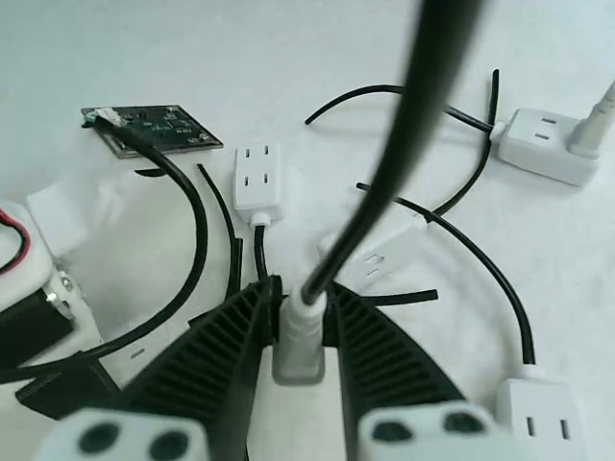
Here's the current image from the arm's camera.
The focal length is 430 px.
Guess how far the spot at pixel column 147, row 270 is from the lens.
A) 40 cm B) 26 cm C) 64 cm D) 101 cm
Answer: B) 26 cm
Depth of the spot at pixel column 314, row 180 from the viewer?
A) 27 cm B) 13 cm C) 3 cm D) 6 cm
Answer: A) 27 cm
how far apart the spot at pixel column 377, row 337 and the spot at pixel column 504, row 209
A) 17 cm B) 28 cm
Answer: A) 17 cm
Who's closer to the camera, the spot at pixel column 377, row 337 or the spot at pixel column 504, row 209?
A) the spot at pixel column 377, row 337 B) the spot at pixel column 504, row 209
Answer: A) the spot at pixel column 377, row 337
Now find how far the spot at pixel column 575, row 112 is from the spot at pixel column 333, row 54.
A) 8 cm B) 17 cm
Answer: B) 17 cm
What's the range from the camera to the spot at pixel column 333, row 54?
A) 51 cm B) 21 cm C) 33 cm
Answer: C) 33 cm
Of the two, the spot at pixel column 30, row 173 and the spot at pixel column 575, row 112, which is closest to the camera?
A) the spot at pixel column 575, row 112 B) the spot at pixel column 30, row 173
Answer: A) the spot at pixel column 575, row 112
